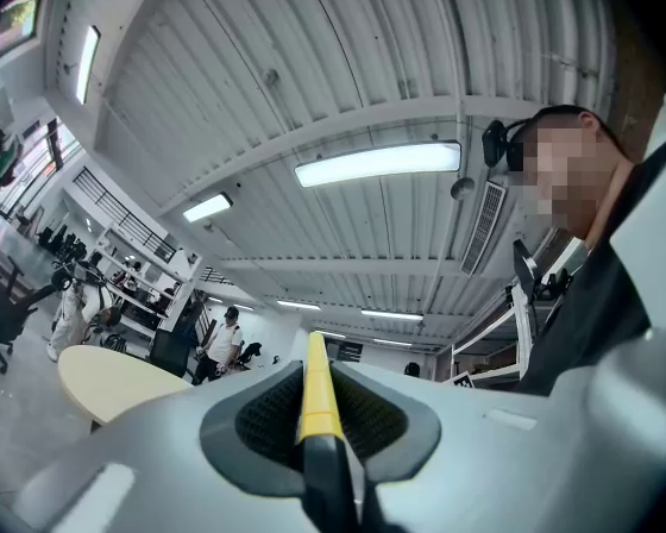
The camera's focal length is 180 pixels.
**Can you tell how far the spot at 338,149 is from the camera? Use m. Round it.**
The depth is 1.48 m.

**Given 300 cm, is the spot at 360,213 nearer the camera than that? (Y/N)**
Y

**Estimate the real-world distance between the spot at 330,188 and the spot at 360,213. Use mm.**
About 465 mm, straight-line.

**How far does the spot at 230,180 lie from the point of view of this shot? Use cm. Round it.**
The depth is 199 cm.

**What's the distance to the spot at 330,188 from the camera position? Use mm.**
About 1865 mm.

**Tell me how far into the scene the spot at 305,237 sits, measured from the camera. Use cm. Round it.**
Maybe 268 cm.

